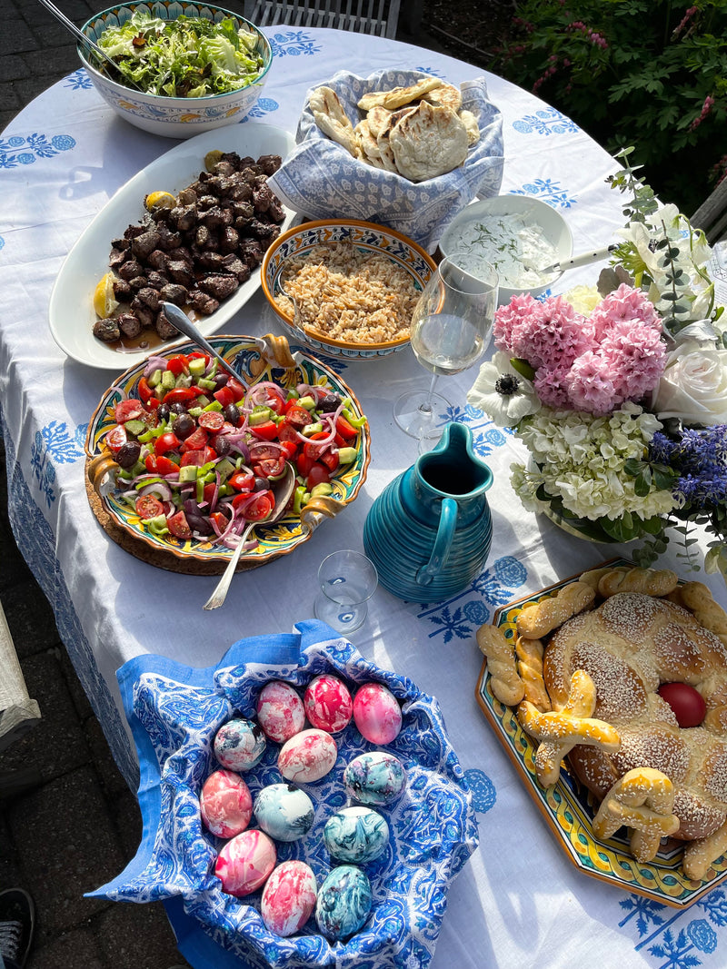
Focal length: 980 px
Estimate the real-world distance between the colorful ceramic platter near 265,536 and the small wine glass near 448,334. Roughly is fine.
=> 1ft.
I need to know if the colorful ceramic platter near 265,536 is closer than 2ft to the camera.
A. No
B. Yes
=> A
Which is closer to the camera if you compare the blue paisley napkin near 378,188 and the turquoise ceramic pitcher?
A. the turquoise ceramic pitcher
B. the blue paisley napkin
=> A
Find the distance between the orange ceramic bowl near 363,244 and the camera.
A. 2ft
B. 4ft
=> B
